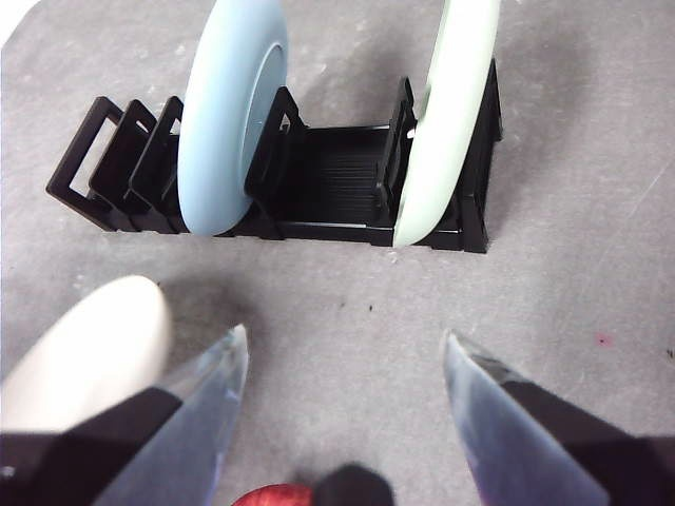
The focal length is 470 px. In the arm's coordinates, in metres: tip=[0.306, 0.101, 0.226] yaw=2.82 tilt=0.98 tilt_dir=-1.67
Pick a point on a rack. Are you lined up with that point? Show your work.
Rack: at (327, 189)
Going straight down, the gripper lands at: (443, 464)
Offset right in the image ≈ -0.079 m
Offset up in the image ≈ 0.231 m
Image right, in the arm's axes = (cos(yaw), sin(yaw)) = (cos(2.82), sin(2.82)) = (-0.949, 0.316)
Image up, in the arm's axes = (-sin(yaw), cos(yaw)) = (-0.316, -0.949)
Move = offset right · image right + offset up · image up = -0.079 · (-0.949, 0.316) + 0.231 · (-0.316, -0.949) = (0.002, -0.244) m
New position = tip + move = (0.306, 0.101) + (0.002, -0.244) = (0.308, -0.143) m
Length of the move = √(0.002² + (-0.244)²) = 0.244 m
Lined up (within 0.02 m)? 0.244 ≥ 0.02, so no
